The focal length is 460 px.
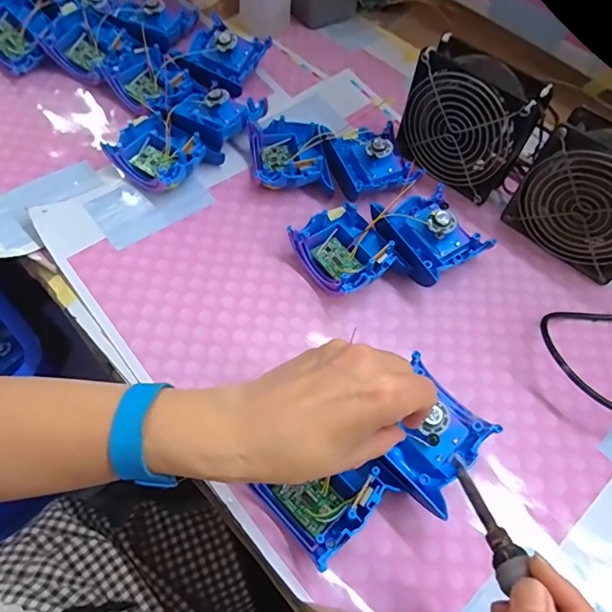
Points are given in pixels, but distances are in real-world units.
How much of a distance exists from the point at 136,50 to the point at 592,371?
569 mm

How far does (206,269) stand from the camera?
16.73 inches

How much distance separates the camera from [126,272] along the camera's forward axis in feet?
1.357

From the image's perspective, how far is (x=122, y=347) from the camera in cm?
38.3

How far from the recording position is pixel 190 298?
1.335 feet

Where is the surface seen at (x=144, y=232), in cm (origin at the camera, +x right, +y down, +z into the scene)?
(-15.4, -7.0, 43.9)

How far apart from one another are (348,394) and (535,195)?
316 millimetres

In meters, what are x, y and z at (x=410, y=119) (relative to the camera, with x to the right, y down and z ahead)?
(0.109, -0.195, 0.479)

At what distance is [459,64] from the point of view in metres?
0.423

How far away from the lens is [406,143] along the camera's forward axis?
1.659 feet

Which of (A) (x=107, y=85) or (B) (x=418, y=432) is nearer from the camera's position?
(B) (x=418, y=432)

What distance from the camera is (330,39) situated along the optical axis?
2.076 feet

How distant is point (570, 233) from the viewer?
43.0 cm

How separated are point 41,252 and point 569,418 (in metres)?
0.480

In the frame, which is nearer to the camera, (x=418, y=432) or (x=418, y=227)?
(x=418, y=432)

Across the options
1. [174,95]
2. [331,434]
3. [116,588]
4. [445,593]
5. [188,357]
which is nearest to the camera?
[331,434]

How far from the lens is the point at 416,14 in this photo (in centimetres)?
66.5

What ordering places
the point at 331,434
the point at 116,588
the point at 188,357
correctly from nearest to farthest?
the point at 331,434 → the point at 188,357 → the point at 116,588

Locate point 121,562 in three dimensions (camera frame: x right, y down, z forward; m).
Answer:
(-0.178, 0.248, 0.444)

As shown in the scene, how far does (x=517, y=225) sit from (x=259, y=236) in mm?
264

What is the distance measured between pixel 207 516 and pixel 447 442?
0.295m

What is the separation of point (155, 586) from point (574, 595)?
1.221 feet

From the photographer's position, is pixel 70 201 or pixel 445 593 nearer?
pixel 445 593
